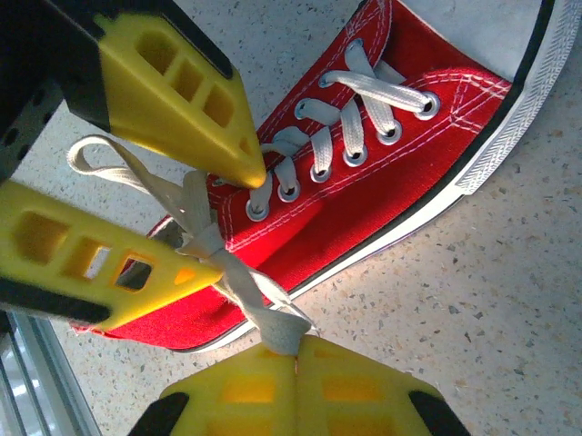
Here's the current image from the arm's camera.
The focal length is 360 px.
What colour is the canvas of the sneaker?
Red
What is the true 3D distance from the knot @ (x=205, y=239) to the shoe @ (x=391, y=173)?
About 7.6 cm
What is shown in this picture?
Yellow and black gripper fingers are holding the laces of a canvas sneaker that lies on a speckled surface.
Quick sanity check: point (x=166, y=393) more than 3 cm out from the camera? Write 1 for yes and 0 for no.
1
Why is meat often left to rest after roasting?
Resting helps the meat hold on to its juices when it is carved.
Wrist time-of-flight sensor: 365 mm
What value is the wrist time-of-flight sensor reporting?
365 mm
